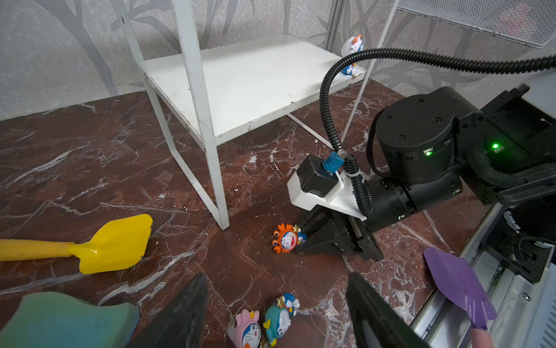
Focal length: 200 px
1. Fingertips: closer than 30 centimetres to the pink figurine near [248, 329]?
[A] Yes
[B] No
A
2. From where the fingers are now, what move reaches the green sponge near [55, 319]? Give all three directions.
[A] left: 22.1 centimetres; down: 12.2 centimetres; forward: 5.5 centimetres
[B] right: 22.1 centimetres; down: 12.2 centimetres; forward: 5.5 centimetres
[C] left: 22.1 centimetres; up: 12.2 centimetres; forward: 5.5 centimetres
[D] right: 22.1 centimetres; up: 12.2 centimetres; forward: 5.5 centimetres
A
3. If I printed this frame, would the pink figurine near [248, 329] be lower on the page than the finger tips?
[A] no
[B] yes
B
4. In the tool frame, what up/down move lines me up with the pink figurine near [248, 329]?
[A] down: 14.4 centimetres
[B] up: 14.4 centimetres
A
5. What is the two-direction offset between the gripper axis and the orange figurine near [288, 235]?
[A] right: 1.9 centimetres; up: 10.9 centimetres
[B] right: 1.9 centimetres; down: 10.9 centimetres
B
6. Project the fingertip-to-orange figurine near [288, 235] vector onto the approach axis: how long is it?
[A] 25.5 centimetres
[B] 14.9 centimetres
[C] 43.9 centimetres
B
